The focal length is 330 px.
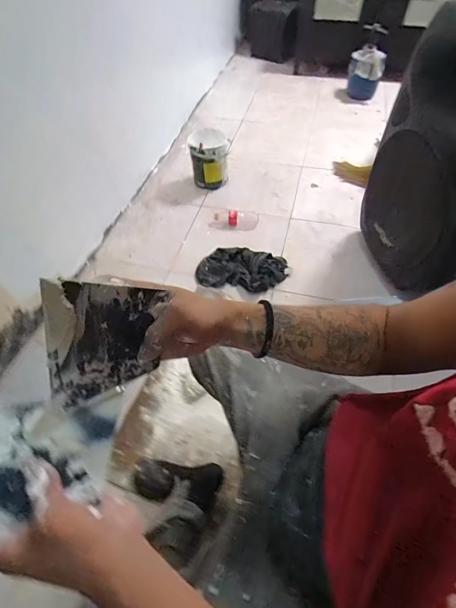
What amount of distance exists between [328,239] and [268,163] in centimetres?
68.6

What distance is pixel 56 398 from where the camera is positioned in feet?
0.917

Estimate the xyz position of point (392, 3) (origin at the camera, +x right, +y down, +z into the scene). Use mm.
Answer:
(878, -1605, 1767)

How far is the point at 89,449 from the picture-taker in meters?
0.283

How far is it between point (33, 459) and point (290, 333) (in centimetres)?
25.9

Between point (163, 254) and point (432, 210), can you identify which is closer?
point (432, 210)

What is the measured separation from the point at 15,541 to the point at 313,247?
124.6 centimetres

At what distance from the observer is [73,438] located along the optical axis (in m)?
0.283

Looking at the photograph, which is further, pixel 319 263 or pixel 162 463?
pixel 319 263

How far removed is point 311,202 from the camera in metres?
1.439

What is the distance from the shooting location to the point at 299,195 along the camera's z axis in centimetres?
147.9

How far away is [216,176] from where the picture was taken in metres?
1.499

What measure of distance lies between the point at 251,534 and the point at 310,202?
129.1 cm

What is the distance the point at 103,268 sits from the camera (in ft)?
4.095

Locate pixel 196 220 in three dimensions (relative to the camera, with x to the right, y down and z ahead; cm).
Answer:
(-13.2, -34.7, 137.2)

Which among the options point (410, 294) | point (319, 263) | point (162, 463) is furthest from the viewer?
point (319, 263)

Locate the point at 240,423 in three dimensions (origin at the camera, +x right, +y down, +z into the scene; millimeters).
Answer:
(20, 187, 517)

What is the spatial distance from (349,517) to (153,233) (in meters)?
1.249

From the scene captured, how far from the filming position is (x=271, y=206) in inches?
57.76

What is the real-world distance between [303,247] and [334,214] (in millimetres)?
212

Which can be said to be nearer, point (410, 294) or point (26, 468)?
point (26, 468)

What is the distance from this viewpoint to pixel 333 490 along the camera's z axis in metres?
0.364

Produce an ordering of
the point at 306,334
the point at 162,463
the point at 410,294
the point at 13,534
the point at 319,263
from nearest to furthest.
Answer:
the point at 13,534 < the point at 306,334 < the point at 162,463 < the point at 410,294 < the point at 319,263
